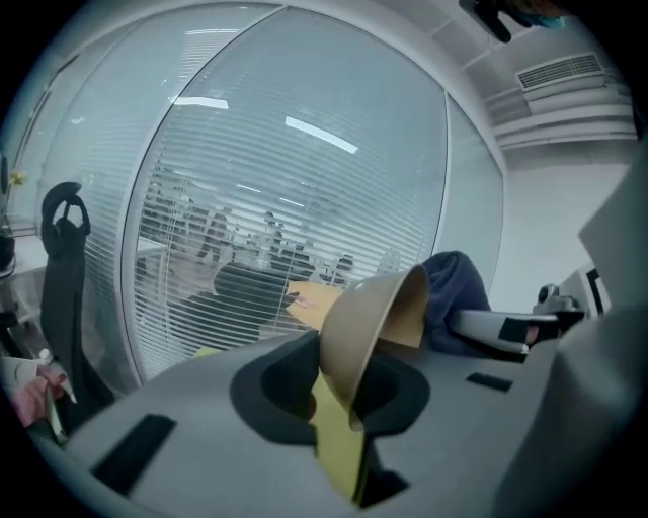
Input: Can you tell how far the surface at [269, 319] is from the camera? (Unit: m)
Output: 0.43 m
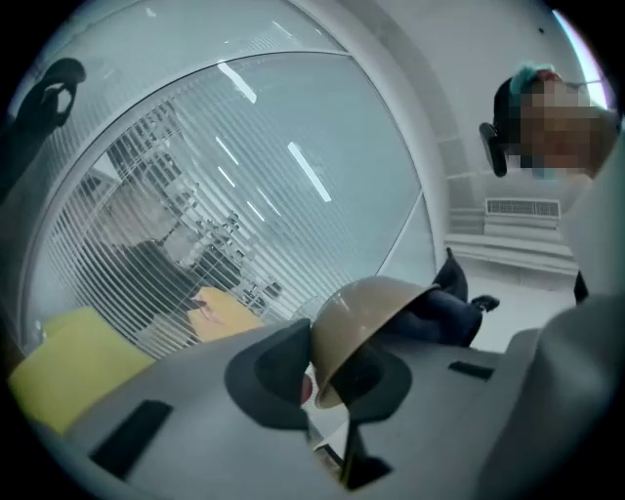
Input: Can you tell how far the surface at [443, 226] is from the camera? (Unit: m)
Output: 1.30 m
